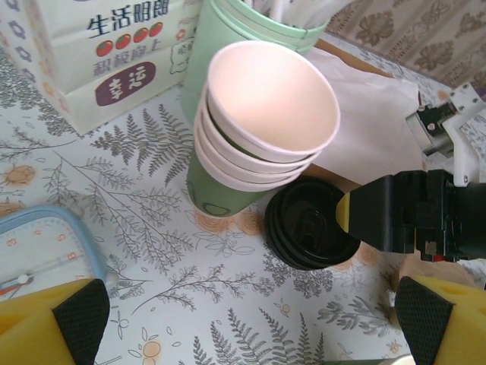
Q: Toward the lid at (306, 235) in the image: is the top paper cup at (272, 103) moved up or down?
A: Down.
Q: Which direction, right or left, gets the bag at (96, 57) over to the lid?
A: Right.
Q: Which direction, right or left, would a robot push the top paper cup to get it to the bag at (96, 57)?
A: Left.
Q: To reach the lid in this image, which way should the bag at (96, 57) go vertically?
A: Down.
